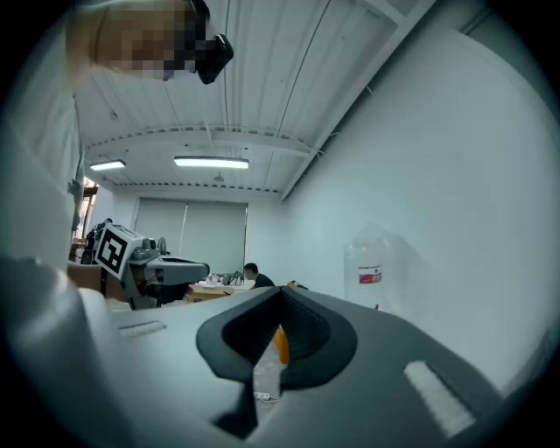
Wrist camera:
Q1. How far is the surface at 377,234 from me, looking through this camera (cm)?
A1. 72.5 cm

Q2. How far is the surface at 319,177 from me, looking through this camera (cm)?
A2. 186.6 cm

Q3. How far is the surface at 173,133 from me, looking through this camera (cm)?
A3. 135.1 cm

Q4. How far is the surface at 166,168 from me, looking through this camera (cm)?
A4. 214.3 cm

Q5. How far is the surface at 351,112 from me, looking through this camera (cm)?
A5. 113.7 cm

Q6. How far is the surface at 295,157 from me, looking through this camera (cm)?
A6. 216.2 cm

